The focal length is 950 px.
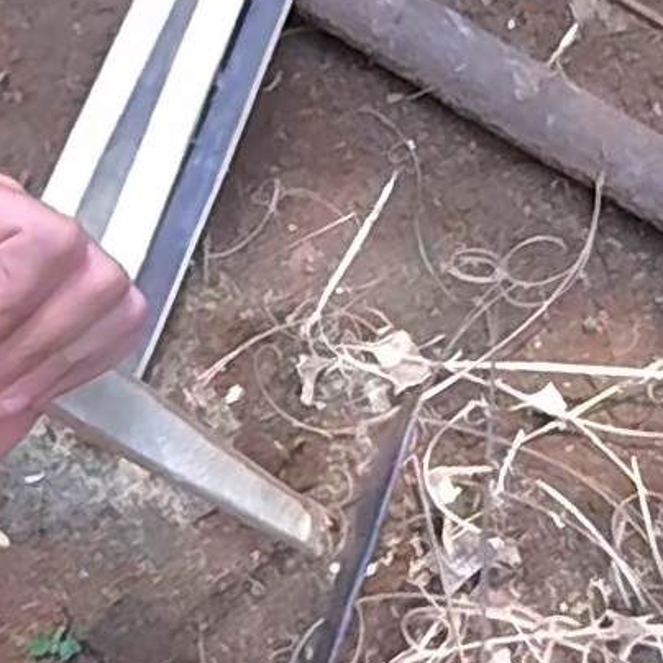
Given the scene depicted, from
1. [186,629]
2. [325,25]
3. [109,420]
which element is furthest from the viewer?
[325,25]

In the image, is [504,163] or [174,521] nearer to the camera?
[174,521]

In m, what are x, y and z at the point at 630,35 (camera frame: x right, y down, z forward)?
(0.230, -0.227, 0.718)

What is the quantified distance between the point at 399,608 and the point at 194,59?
1.274 ft

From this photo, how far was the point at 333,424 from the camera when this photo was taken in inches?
24.82

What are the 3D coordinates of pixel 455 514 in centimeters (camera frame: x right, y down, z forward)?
(8.0, 11.8, 60.4)

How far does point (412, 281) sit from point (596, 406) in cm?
15.3

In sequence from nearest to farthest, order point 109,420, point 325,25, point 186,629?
point 109,420, point 186,629, point 325,25

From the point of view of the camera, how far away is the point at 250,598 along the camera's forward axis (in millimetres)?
596

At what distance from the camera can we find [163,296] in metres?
0.627

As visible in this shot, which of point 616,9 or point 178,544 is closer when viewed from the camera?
point 178,544

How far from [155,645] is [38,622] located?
7.6 centimetres

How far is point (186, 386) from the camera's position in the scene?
641mm

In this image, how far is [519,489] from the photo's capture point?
617mm

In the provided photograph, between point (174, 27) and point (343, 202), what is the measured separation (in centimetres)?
16.6

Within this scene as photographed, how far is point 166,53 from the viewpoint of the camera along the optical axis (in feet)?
2.140

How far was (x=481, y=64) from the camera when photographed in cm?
64.2

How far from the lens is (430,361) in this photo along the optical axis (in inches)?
24.64

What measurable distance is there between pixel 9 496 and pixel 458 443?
0.291 m

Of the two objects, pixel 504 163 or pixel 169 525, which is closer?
pixel 169 525

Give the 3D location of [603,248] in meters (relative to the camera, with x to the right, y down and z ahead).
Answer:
(0.195, -0.059, 0.671)

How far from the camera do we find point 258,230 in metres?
0.676
